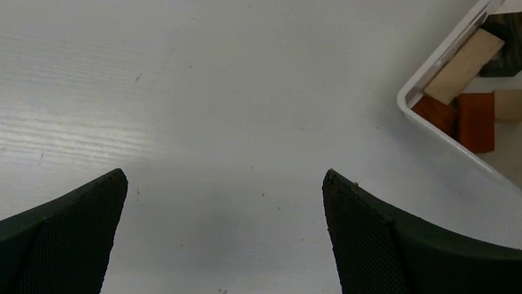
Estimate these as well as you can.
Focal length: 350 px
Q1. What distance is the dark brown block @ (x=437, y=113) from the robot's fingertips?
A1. Close to 0.314 m.

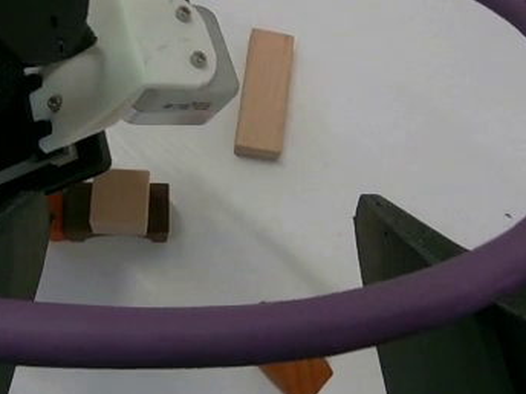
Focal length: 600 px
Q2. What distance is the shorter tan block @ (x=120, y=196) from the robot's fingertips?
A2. Close to 0.176 m.

